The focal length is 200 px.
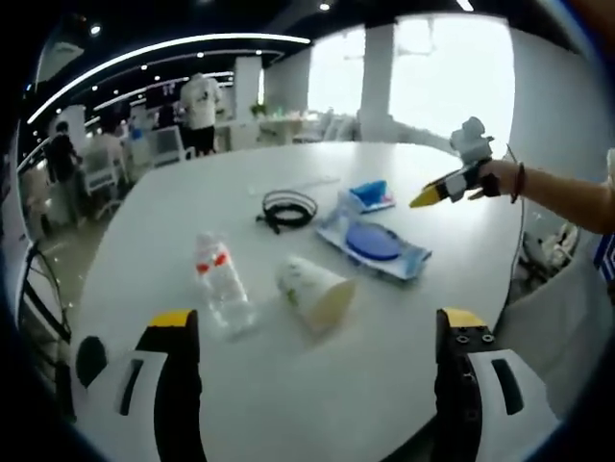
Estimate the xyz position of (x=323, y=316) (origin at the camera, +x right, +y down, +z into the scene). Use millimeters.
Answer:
(8, 96, 203)

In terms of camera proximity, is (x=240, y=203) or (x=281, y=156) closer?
(x=240, y=203)

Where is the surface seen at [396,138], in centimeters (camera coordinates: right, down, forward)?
(73.8, -80.1, 163.5)

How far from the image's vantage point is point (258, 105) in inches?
119.75

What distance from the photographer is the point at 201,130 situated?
6.710 feet

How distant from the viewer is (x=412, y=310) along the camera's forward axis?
24.3cm

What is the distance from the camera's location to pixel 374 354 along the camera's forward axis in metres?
0.191

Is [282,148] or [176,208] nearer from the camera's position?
[176,208]

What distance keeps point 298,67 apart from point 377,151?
4520 millimetres

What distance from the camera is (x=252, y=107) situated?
3.096m

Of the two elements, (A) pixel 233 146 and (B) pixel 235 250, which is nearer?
(B) pixel 235 250

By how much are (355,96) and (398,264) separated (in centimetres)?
348.5

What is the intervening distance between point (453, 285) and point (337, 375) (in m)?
0.242

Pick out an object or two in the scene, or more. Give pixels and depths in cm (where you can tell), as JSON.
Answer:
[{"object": "clear bottle", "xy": [220, 281]}, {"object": "cream paper cup", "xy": [313, 291], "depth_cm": 20.0}]

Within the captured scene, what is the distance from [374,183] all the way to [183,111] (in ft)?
8.894

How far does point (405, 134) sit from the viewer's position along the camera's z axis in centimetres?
232.1

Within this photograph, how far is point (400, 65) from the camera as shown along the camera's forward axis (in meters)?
1.971

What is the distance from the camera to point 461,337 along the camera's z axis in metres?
0.067
